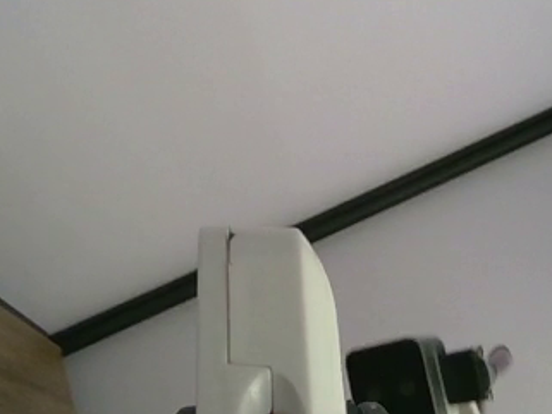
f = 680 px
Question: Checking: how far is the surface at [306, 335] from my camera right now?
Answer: 7.4 cm

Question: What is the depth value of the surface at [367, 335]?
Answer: 92.9 cm

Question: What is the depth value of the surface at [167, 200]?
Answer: 84.6 cm

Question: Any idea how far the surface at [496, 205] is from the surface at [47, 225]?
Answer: 63.1 cm

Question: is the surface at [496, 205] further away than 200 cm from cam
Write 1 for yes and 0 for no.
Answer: 0

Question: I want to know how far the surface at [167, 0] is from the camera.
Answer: 61.4 cm

